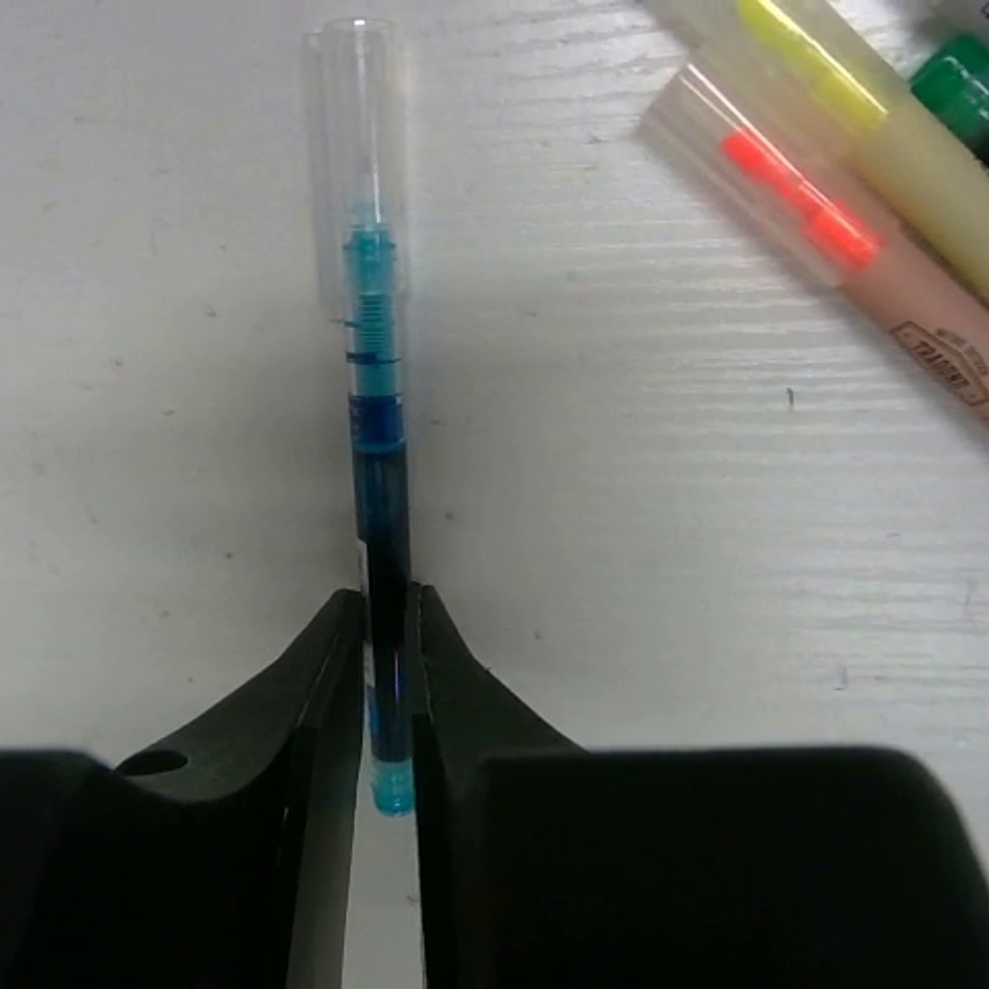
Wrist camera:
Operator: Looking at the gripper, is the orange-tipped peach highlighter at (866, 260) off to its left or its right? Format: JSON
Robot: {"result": "right"}
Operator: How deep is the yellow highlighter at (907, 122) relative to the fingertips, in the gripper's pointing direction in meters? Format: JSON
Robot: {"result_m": 0.03}
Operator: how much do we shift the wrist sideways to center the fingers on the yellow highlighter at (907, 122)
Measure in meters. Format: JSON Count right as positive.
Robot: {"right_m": 0.07}
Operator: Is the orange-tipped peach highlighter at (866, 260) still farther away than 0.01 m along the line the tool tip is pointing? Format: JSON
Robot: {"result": true}
